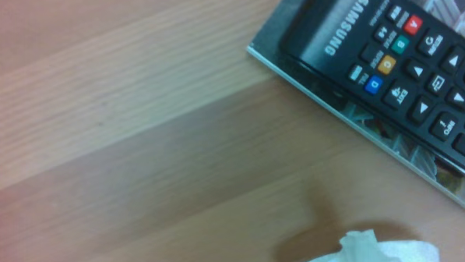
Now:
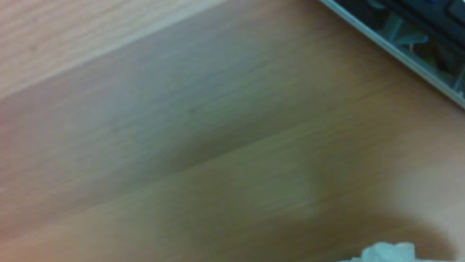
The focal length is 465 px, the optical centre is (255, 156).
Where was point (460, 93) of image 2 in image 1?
[397, 152]
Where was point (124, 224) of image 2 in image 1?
[159, 252]
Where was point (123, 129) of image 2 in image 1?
[162, 181]
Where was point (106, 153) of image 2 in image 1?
[149, 198]
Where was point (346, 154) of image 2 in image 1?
[323, 197]
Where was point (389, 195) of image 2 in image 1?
[355, 226]
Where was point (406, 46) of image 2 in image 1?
[360, 121]
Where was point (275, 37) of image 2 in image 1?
[271, 115]
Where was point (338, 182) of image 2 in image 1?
[318, 217]
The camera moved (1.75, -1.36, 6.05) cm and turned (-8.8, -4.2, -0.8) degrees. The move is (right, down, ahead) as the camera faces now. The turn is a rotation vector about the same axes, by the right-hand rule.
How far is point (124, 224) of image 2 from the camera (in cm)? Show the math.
Match in image 1: (159, 252)
Lens distortion: small
Corrected for the turn = (159, 252) rotated by (8.8, 4.2, 0.8) degrees = (195, 177)
Parallax in x = 195 - 124 = 71 px
Pixels from centre = 195 - 255 = -60 px
Depth = (focal length × move right - pixels from centre × move ahead) / parallax = (465 × 1.75 - (-60) × 6.05) / 71 = (813.75 - (-363)) / 71 = 1176.75 / 71 = 16.6 cm
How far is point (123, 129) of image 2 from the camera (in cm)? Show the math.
Match in image 1: (162, 181)
Lens distortion: small
Corrected for the turn = (162, 181) rotated by (8.8, 4.2, 0.8) degrees = (197, 108)
Parallax in x = 197 - 123 = 74 px
Pixels from centre = 197 - 255 = -58 px
Depth = (focal length × move right - pixels from centre × move ahead) / parallax = (465 × 1.75 - (-58) × 6.05) / 74 = (813.75 - (-350.9)) / 74 = 1164.65 / 74 = 15.7 cm
